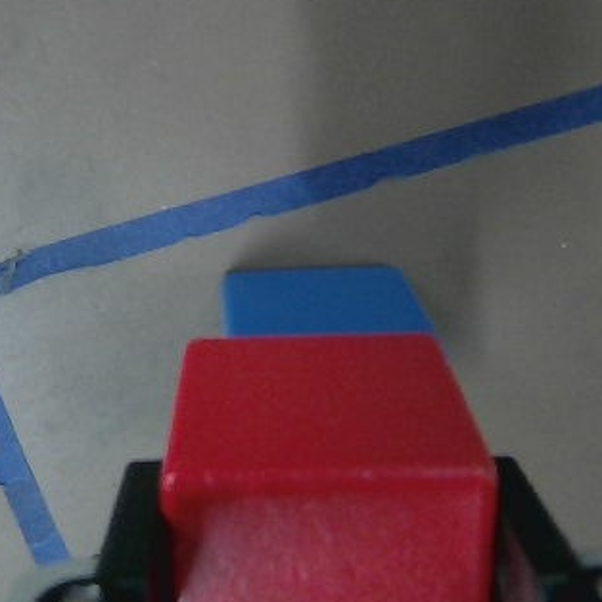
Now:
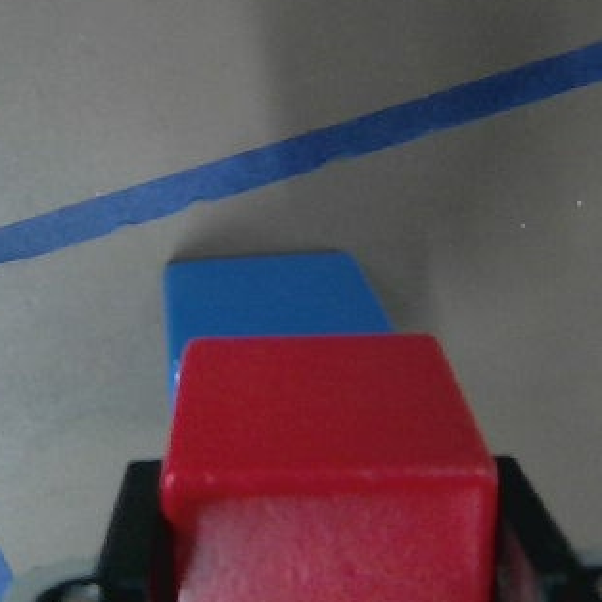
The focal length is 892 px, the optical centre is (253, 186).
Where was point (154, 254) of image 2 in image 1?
[214, 264]
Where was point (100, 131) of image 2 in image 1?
[168, 149]
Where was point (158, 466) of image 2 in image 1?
on the gripper
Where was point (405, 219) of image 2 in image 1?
[451, 237]
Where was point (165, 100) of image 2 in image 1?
[229, 122]
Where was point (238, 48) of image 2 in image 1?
[298, 75]
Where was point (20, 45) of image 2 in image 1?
[97, 69]
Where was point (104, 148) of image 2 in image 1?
[171, 165]
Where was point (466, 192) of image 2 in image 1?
[510, 213]
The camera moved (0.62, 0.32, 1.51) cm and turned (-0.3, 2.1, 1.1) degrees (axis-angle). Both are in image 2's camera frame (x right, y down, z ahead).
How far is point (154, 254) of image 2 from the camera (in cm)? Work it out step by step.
In image 1: (214, 264)
Lens distortion: small
Without the rotation = (214, 264) rotated by (0.3, -2.1, -1.1) degrees = (183, 261)
Parallax in x = 183 − 154 = 29 px
Pixels from centre = 183 − 253 = -70 px
Depth = (focal length × move right − pixels from centre × move ahead) ÷ parallax = (892 × 0.62 − (-70) × 1.51) ÷ 29 = (553.04 − (-105.7)) ÷ 29 = 658.74 ÷ 29 = 22.7 cm
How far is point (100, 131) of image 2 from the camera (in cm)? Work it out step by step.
In image 1: (168, 149)
Lens distortion: small
Without the rotation = (168, 149) rotated by (0.3, -2.1, -1.1) degrees = (134, 146)
Parallax in x = 134 − 100 = 34 px
Pixels from centre = 134 − 253 = -119 px
Depth = (focal length × move right − pixels from centre × move ahead) ÷ parallax = (892 × 0.62 − (-119) × 1.51) ÷ 34 = (553.04 − (-179.69)) ÷ 34 = 732.73 ÷ 34 = 21.6 cm
